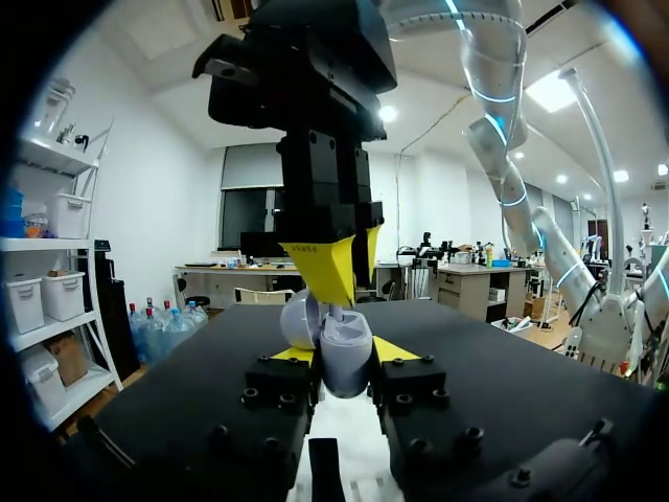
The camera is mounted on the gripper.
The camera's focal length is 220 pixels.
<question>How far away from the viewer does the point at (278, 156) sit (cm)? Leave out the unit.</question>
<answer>287.5</answer>
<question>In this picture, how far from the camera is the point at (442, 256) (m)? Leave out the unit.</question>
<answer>2.056</answer>
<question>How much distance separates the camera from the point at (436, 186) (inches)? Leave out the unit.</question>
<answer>114.9</answer>
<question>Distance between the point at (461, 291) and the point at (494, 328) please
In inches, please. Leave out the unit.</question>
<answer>56.9</answer>
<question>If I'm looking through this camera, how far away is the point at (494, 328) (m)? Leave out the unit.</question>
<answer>0.395</answer>
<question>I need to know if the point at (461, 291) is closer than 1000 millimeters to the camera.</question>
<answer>No.</answer>
